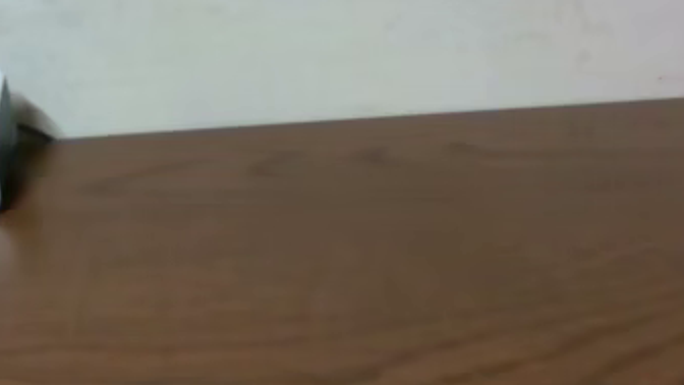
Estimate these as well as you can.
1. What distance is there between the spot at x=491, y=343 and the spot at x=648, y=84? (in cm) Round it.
~41 cm
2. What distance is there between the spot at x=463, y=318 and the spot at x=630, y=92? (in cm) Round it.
~38 cm
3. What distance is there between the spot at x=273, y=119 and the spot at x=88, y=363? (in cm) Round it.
~34 cm
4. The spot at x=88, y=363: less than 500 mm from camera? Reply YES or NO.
YES
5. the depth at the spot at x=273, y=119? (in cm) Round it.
~63 cm
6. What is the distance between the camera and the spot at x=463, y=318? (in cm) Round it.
~38 cm
